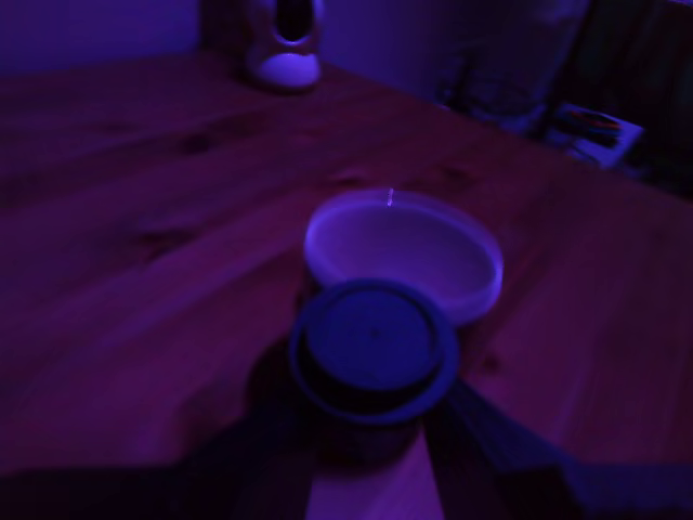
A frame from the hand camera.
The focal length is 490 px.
point [256, 271] distance from lens	11.8 in.
nearest pick (point [552, 457], point [265, 268])	Point [552, 457].
depth to point [289, 153]	17.2 in.
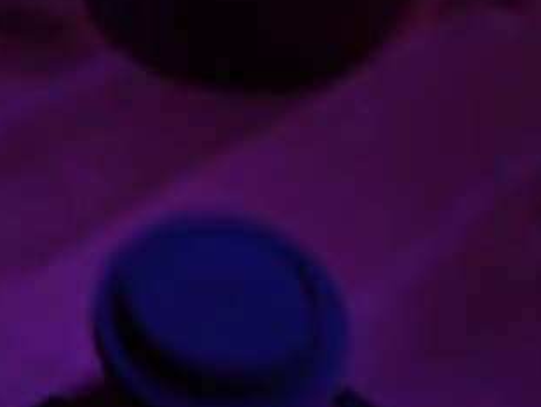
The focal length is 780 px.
point [146, 61] distance from lens	8.2 in.
nearest pick (point [320, 310], point [501, 366])	Point [320, 310].
depth to point [331, 82]	8.6 in.
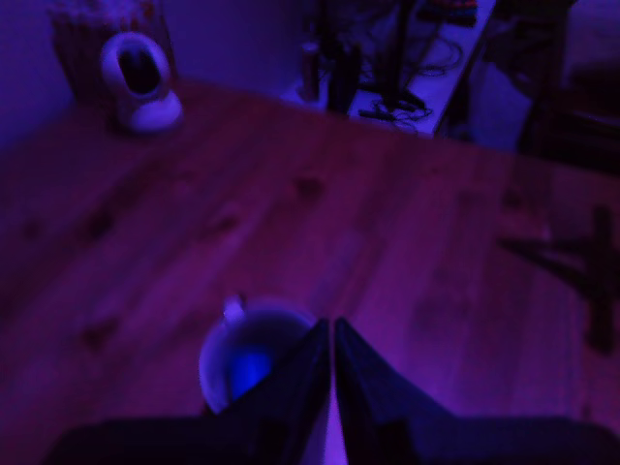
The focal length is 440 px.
the blue-topped capsule near [251, 373] distance from lens	12.0 in.
nearest pick (point [221, 319], point [356, 397])	Point [356, 397].
depth to point [590, 332]	14.9 in.
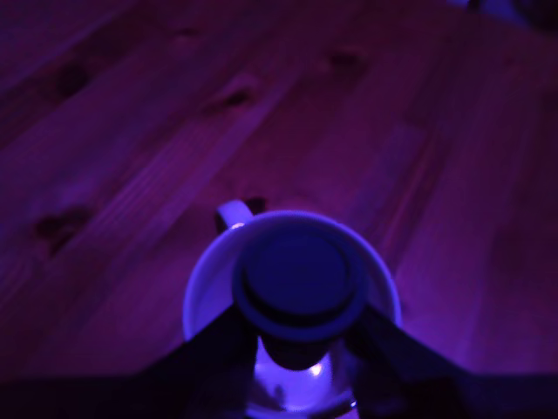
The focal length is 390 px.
the dark capsule near [298, 281] distance from lens	3.3 in.
nearest pick (point [269, 238], point [42, 92])	Point [269, 238].
depth to point [160, 278]	9.3 in.
